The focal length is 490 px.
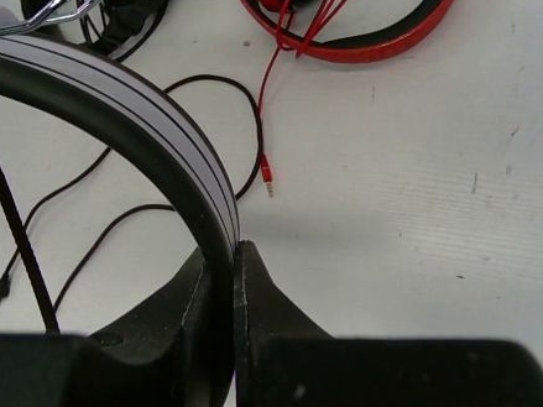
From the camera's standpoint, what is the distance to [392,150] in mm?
382

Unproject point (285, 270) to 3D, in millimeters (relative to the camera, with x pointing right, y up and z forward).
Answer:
(11, -55, 403)

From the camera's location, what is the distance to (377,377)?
33 mm

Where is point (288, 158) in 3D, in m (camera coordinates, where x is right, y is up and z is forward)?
(0.014, 0.038, 0.413)

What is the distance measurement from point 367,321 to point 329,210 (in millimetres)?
90

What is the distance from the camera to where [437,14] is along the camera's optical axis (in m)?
0.349

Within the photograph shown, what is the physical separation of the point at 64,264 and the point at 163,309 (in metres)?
0.445

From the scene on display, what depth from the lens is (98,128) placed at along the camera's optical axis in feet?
0.315

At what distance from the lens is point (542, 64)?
13.80 inches

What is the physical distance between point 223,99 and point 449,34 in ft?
0.642

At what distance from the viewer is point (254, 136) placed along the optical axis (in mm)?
426

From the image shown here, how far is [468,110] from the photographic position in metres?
0.365

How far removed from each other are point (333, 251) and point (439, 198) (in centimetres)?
9.0

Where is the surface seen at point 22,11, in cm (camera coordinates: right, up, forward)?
(-26.5, 20.5, 49.9)

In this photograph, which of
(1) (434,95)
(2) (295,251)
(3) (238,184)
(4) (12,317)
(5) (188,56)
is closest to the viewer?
(1) (434,95)

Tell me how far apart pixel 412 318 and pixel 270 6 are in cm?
26.3

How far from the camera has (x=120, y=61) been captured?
1.597 feet

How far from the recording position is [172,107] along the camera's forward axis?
0.115m

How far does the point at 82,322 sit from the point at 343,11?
1.243 ft

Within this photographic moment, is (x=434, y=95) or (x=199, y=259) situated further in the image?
(x=434, y=95)

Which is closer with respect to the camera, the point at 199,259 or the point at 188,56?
the point at 199,259

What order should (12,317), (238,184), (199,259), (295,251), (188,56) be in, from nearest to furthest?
(199,259) < (295,251) < (238,184) < (188,56) < (12,317)

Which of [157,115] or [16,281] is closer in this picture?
[157,115]
